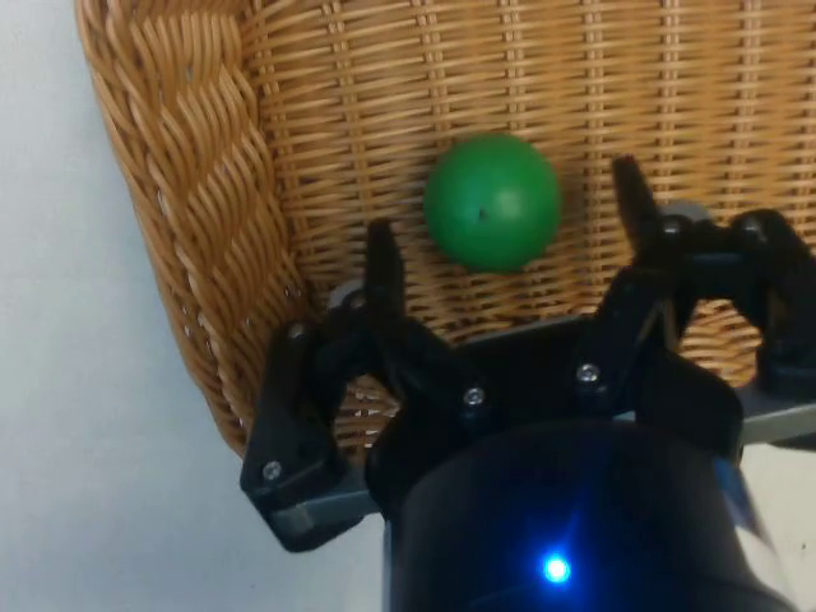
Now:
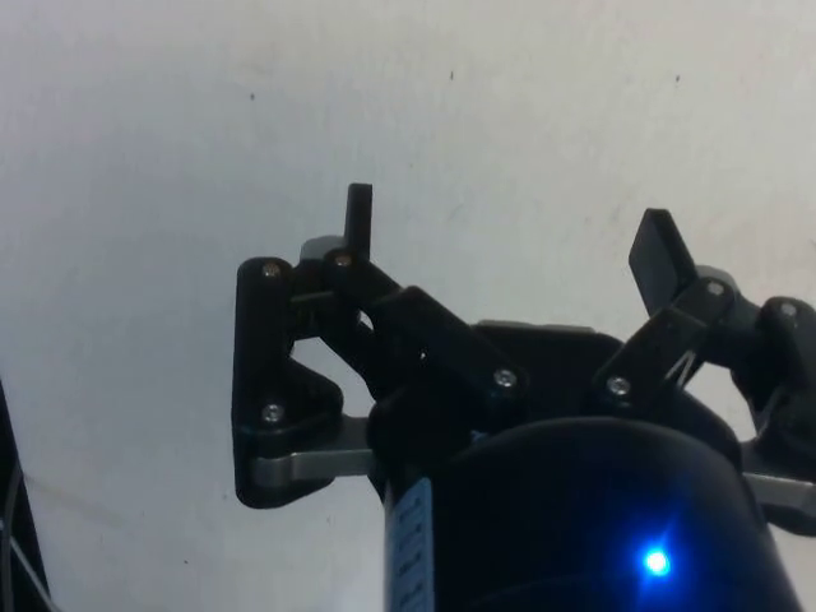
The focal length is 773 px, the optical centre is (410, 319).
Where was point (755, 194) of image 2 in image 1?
out of view
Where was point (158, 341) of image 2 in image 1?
out of view
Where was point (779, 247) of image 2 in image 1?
out of view
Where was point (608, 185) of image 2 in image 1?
out of view
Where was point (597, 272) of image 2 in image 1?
out of view
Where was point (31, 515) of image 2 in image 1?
out of view
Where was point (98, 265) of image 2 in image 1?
out of view
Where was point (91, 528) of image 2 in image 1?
out of view
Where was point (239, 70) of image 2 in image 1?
out of view
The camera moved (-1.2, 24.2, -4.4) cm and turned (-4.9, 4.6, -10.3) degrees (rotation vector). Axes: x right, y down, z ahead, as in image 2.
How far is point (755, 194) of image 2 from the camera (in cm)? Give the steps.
Same point in image 1: out of view, so can't triangulate
Depth ≈ 47.6 cm
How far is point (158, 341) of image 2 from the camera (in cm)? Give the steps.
Same point in image 1: out of view, so can't triangulate
Depth ≈ 54.3 cm
